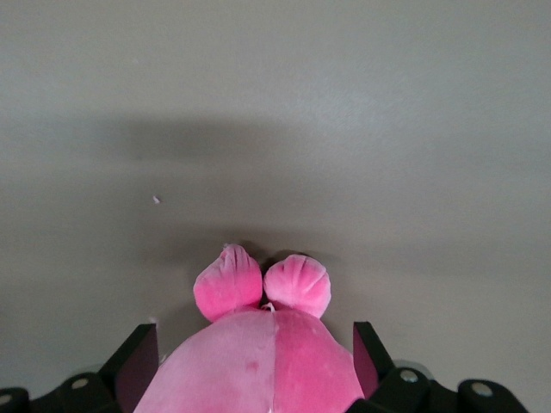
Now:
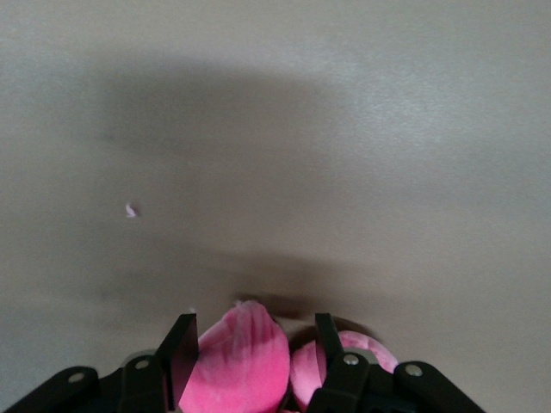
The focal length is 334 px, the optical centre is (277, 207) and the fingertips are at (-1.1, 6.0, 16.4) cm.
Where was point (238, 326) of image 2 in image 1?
[227, 257]
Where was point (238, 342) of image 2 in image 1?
[227, 266]
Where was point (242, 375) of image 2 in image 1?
[232, 283]
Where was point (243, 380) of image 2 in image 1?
[233, 286]
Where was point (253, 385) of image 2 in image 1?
[240, 288]
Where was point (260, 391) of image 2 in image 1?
[244, 291]
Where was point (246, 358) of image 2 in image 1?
[233, 274]
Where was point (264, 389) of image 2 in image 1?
[247, 290]
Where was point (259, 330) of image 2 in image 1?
[240, 259]
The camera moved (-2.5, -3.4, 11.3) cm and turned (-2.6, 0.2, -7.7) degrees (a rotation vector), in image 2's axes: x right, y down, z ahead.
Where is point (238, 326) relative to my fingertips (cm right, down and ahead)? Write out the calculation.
In image 1: (227, 257)
Lens distortion: small
With the camera's turn undone = (227, 257) rotated by (2.6, -0.2, 7.7) degrees = (221, 234)
Parallax in y = 234 - 326 = -92 px
Pixels from centre = 234 - 207 = 27 px
Depth = (focal length * move down - pixels from centre * move ahead) / parallax = (334 * (-3.4) - 27 * 11.3) / (-92) = (-1135.6 - 305.1) / (-92) = -1440.7 / (-92) = 15.7 cm
Right of the camera = (x - centre x) * depth / focal length = (238 - 277) * 15.7 / 334 = -1.8 cm
Down from the camera = (y - centre y) * depth / focal length = (326 - 207) * 15.7 / 334 = 5.6 cm
Offset = (right, down, depth) - fingertips = (-1.8, 5.6, 15.7) - (-1.1, 6.0, 16.4) = (-0.7, -0.4, -0.7) cm
If I closed now, would that point be between the fingertips? yes
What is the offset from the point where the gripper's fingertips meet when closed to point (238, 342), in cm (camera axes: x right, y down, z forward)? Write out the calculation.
In image 1: (227, 266)
Lens distortion: small
With the camera's turn undone = (227, 266) rotated by (2.6, -0.2, 7.7) degrees = (220, 243)
Parallax in y = 243 - 342 = -99 px
Pixels from centre = 243 - 207 = 36 px
Depth = (focal length * move down - pixels from centre * move ahead) / parallax = (334 * (-3.4) - 36 * 11.3) / (-99) = (-1135.6 - 406.8) / (-99) = -1542.4 / (-99) = 15.6 cm
Right of the camera = (x - centre x) * depth / focal length = (238 - 277) * 15.6 / 334 = -1.8 cm
Down from the camera = (y - centre y) * depth / focal length = (342 - 207) * 15.6 / 334 = 6.3 cm
Offset = (right, down, depth) - fingertips = (-1.8, 6.3, 15.6) - (-1.1, 6.0, 16.4) = (-0.7, 0.3, -0.8) cm
If I closed now, would that point be between the fingertips? yes
